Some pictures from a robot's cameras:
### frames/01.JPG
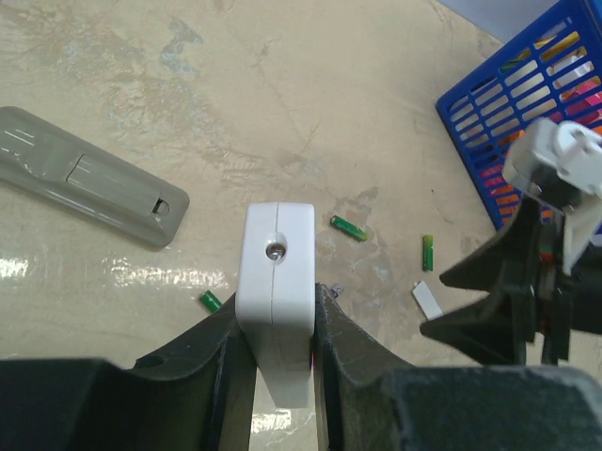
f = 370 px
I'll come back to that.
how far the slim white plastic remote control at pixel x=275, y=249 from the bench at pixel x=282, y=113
Straight line: 30.1 cm.
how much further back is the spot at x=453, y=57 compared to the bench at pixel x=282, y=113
The spot at x=453, y=57 is 21.3 cm farther back.
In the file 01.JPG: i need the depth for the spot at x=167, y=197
Estimated at 26.9 cm.
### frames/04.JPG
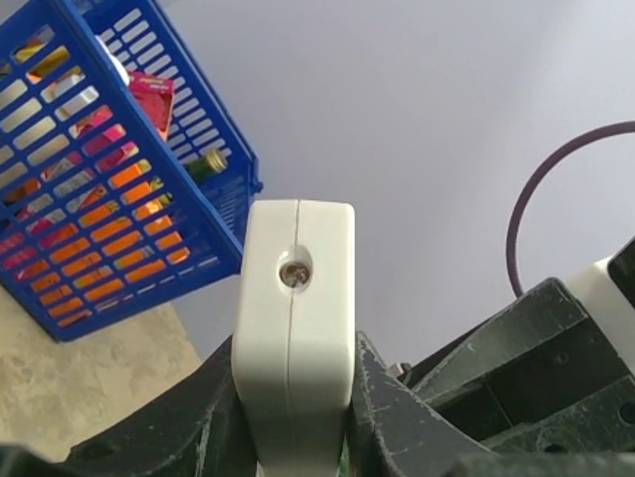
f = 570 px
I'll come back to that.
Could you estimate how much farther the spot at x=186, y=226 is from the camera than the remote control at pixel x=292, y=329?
39.3 cm farther.
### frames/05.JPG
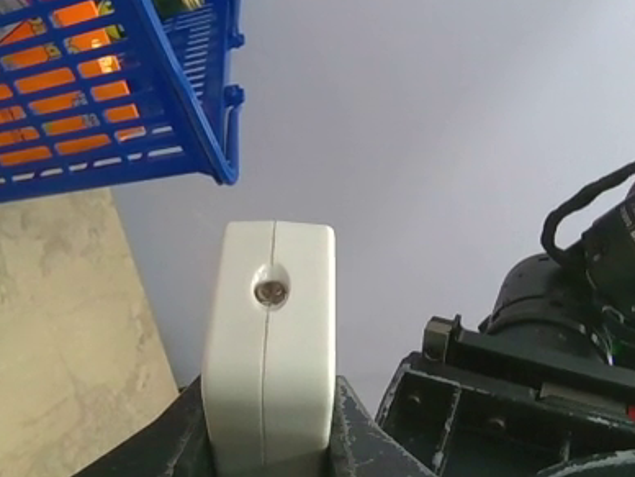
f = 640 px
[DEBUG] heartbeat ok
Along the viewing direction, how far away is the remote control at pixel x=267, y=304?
Close to 10.0 cm.
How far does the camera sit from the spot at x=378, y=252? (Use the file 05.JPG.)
It's about 77.7 cm away.
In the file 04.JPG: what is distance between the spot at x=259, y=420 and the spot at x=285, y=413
About 0.7 cm, straight-line.
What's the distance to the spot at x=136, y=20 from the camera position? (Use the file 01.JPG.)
Looks like 31.3 cm.
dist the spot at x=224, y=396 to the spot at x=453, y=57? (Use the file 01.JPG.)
Looks like 65.0 cm.
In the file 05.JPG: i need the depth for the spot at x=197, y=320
Around 80.9 cm.
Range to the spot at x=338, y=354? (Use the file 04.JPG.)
About 8.9 cm.
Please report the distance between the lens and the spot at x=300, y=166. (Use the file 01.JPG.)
About 36.8 cm.
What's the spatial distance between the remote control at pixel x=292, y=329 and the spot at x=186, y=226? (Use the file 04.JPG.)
About 40.8 cm apart.
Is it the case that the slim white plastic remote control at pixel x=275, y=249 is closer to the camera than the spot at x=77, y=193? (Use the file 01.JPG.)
Yes.
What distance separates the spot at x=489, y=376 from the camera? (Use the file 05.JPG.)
Somewhere near 23.2 cm.
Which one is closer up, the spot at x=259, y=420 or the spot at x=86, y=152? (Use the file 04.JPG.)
The nearer one is the spot at x=259, y=420.
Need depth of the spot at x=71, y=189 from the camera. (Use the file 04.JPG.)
Close to 47.6 cm.
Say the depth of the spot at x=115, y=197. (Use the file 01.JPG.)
The depth is 25.0 cm.
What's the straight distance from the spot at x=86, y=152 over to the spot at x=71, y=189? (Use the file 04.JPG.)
Around 3.8 cm, point to point.
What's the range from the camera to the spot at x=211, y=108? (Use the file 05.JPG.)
The camera is 50.9 cm from the spot at x=211, y=108.
